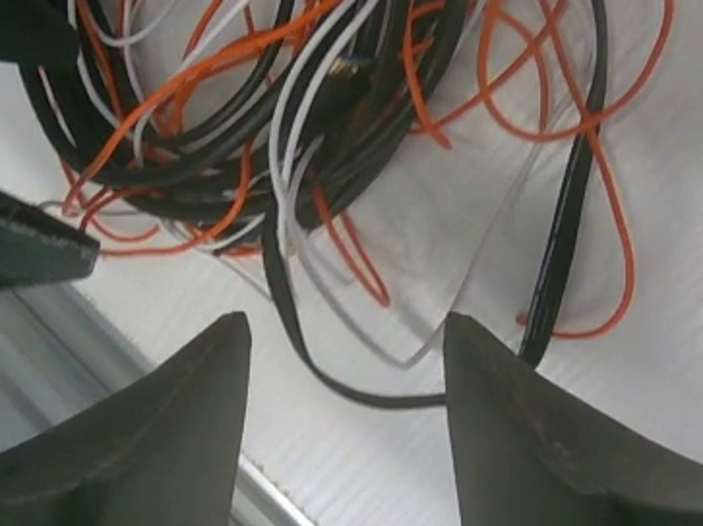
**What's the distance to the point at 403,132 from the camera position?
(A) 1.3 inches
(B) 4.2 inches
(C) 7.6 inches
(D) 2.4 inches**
C

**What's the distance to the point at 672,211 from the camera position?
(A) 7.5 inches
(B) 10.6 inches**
A

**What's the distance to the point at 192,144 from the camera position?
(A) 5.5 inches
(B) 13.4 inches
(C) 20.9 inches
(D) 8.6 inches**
D

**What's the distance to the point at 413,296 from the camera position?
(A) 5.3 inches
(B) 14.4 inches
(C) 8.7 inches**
C

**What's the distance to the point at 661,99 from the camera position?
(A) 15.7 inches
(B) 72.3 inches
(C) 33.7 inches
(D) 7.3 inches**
D

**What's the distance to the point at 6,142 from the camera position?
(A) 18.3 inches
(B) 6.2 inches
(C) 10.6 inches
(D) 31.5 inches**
C

